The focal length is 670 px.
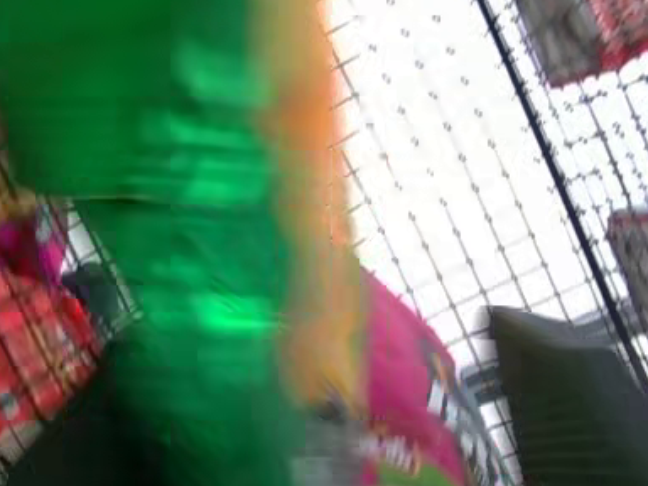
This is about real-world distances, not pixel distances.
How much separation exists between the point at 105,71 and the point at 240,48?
1.3 cm

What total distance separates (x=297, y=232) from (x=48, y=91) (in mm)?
29

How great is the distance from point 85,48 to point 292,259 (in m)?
0.03

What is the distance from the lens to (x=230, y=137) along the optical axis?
0.07m

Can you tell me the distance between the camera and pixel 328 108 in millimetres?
80

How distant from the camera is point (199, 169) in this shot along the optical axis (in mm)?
66

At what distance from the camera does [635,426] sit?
0.226ft

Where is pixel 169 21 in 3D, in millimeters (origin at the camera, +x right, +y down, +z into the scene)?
(-15, -21, 63)

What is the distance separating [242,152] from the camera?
0.07 metres

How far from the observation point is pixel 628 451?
6.7 cm

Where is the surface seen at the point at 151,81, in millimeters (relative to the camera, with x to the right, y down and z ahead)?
(-17, -16, 64)

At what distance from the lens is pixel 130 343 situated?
6.7cm

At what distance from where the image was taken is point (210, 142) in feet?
0.22

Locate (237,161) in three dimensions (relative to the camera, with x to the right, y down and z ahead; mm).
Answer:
(-9, -8, 68)

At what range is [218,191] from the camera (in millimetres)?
67
